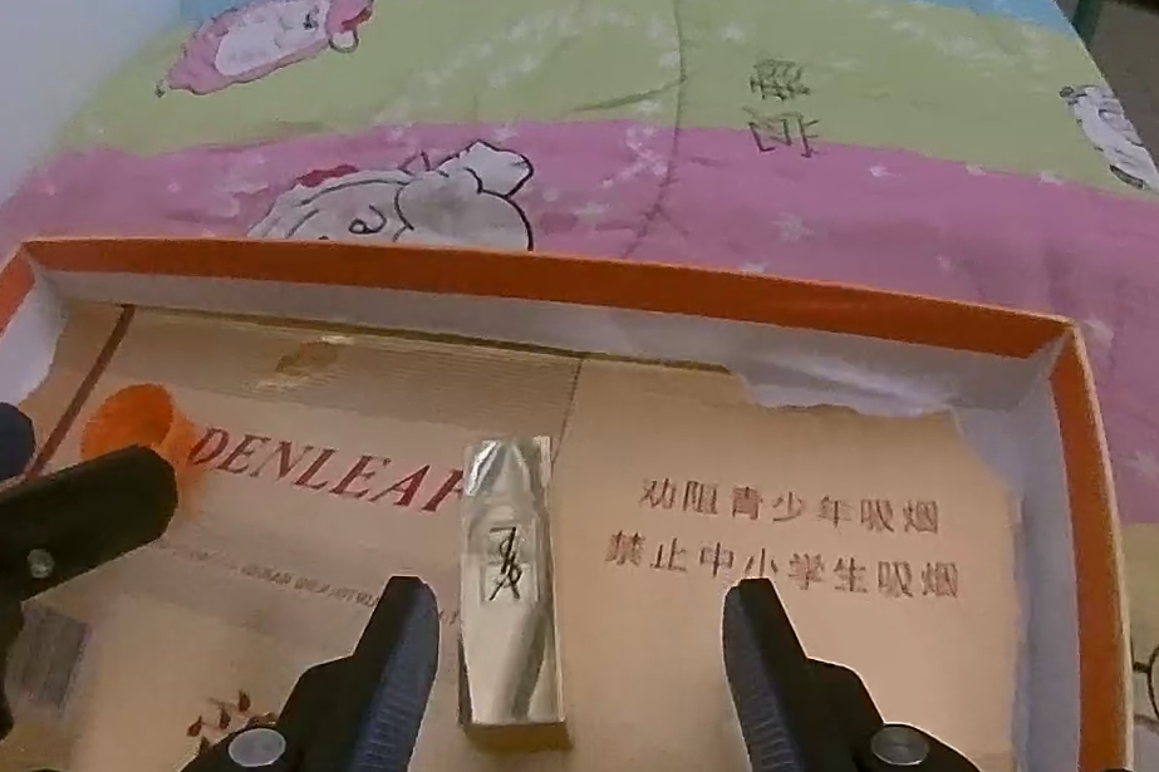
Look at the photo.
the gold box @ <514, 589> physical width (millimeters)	17
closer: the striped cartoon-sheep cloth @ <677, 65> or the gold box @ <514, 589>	gold box
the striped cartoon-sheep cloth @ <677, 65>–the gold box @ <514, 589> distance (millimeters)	210
